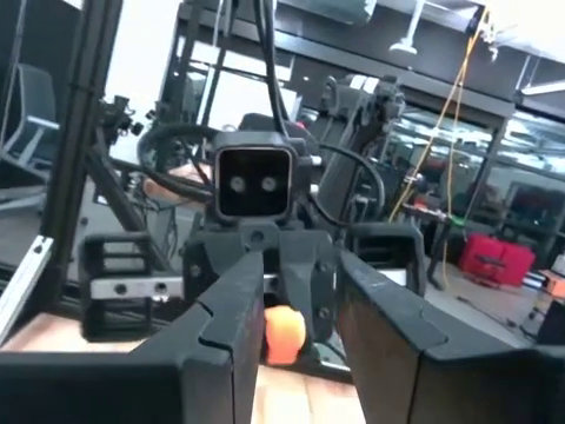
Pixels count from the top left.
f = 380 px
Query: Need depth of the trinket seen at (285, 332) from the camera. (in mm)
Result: 126 millimetres
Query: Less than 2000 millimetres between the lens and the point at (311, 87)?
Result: no
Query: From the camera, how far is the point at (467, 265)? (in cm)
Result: 476.2 centimetres
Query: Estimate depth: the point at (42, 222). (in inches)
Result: 19.2 inches
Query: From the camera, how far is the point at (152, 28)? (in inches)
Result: 111.0 inches
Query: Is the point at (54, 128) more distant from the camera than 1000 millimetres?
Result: yes
